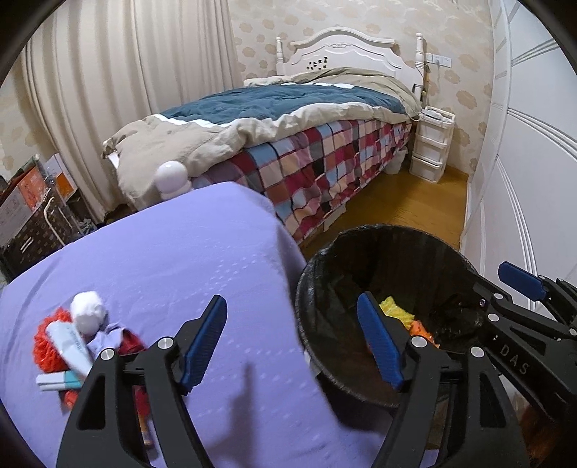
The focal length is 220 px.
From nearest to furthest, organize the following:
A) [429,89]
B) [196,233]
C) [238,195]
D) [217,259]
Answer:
1. [217,259]
2. [196,233]
3. [238,195]
4. [429,89]

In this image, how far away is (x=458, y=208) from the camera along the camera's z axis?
1.22 m

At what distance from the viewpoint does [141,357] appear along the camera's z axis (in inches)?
2.39

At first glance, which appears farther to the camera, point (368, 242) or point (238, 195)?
point (368, 242)

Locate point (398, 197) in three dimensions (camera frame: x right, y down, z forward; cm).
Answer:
(71.2, -29.2, 132.8)

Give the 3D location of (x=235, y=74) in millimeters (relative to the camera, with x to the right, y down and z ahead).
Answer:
(-595, -1798, 1820)

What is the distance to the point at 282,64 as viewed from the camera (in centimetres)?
188.8

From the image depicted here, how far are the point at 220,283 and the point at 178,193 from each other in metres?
0.22

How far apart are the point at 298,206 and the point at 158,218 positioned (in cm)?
43.8

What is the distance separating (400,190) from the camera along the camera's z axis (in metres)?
1.39

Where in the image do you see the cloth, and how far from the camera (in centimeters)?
(180, 252), 21.7 centimeters

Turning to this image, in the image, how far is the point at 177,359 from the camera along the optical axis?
0.07 m

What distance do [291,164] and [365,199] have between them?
2.949 feet

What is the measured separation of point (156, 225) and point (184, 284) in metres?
0.13

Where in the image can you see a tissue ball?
[87, 310]

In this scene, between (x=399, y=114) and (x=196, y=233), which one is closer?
(x=196, y=233)

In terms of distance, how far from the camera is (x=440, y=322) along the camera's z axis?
0.29m

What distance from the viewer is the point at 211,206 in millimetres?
274

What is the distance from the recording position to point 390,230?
1.072ft
